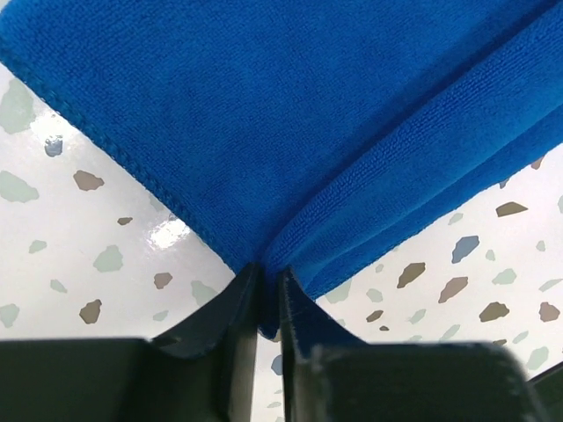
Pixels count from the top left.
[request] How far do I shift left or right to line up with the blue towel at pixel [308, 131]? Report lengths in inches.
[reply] 0.7 right
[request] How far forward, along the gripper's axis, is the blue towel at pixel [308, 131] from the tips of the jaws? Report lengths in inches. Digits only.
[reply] 1.3
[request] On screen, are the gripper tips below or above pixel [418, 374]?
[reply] above
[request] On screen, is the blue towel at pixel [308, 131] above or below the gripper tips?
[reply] above
